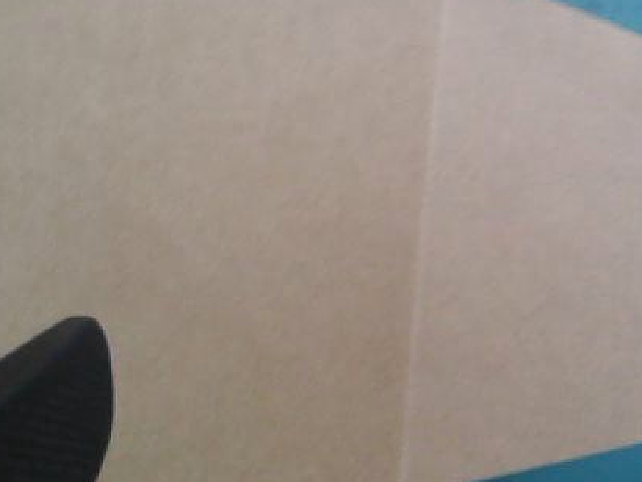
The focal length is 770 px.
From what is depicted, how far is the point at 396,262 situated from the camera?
26.8 cm

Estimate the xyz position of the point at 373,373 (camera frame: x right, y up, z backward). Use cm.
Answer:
(1.8, -4.6, -27.3)

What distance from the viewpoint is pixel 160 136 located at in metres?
0.277

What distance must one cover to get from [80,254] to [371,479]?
0.129 meters

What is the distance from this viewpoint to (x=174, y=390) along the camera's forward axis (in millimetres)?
285

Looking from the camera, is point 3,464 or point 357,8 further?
point 357,8

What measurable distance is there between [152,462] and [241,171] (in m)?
0.108

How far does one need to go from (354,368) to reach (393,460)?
34 mm

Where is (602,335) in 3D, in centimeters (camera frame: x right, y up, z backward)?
(9.5, -3.2, -25.9)

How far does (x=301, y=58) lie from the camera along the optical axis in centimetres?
26.6

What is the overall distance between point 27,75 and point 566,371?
0.215 m

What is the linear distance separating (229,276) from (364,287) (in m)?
0.048

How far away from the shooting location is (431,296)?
0.876 ft

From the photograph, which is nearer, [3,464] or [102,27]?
[3,464]

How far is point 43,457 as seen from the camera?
10.6 centimetres

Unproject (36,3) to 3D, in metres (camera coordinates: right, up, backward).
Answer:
(-0.100, 0.084, -0.278)

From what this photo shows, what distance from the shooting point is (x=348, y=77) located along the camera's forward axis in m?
0.264

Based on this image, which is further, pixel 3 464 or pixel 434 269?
pixel 434 269

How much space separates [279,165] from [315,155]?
0.013 meters

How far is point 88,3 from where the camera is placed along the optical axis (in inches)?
10.85

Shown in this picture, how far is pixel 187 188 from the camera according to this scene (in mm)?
277
